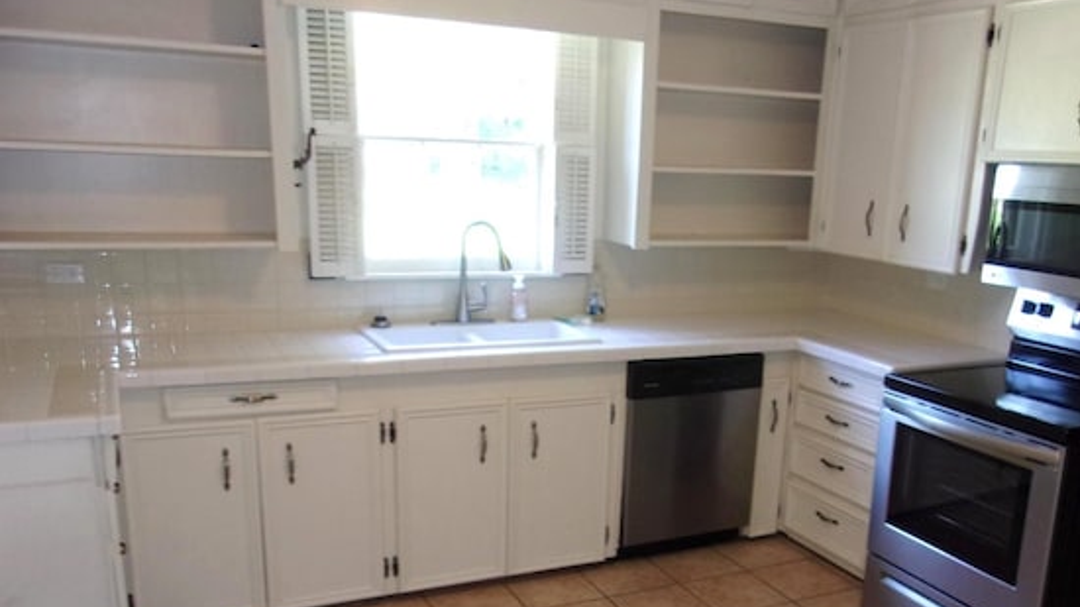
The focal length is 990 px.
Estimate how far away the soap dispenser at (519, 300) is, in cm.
396.5
